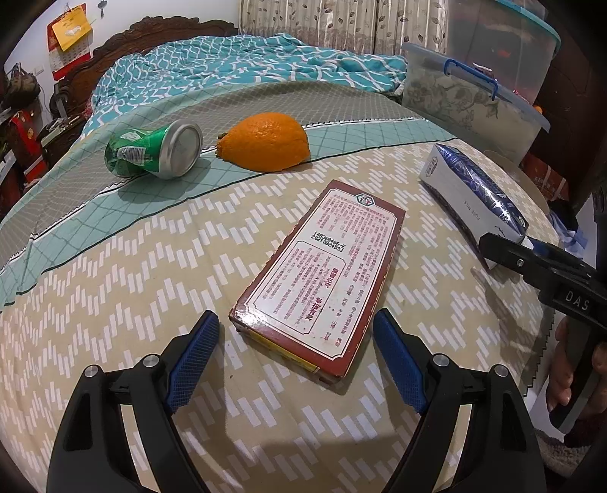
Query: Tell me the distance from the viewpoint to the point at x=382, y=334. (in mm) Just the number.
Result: 101
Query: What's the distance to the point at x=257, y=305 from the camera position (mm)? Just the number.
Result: 102
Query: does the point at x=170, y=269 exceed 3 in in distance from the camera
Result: Yes
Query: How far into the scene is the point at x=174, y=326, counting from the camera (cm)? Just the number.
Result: 11.6
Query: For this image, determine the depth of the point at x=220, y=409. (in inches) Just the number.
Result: 3.6
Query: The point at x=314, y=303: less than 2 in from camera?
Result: No
